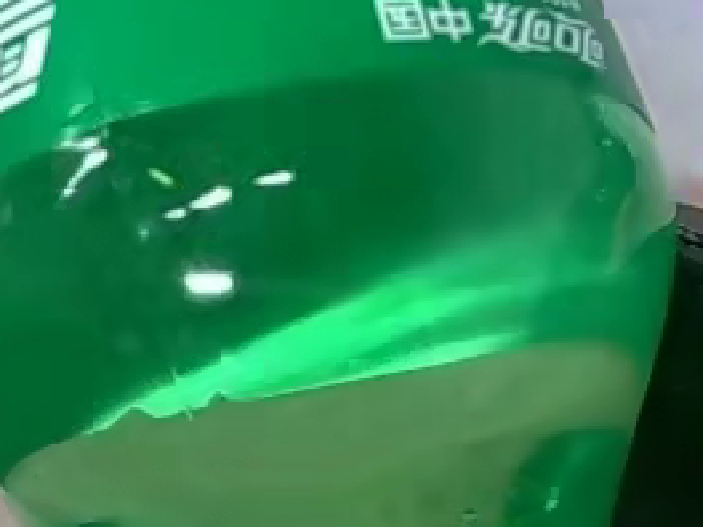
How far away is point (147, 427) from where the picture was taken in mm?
63

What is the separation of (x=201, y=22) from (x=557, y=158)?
0.023m

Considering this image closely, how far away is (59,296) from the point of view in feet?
0.197

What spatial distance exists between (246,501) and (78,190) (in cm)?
2.2

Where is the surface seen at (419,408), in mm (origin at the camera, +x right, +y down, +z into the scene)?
(4, 8, 65)

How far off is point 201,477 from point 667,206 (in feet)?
0.116

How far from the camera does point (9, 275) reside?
6.0 cm

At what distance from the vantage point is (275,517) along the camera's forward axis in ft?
0.221

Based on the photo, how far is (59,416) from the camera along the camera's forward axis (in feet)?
0.205

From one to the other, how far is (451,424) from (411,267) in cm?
1.1

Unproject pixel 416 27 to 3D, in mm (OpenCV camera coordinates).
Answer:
(4, -14, 61)

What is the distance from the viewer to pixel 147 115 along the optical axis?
2.29 inches

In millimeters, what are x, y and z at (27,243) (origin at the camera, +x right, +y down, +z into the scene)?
(-19, -1, 60)

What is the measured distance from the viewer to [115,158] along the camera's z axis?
0.058 metres

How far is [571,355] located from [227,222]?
23 millimetres

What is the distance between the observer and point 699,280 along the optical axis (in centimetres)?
7.9

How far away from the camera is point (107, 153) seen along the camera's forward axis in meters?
0.058

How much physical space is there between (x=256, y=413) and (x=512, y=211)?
19 millimetres
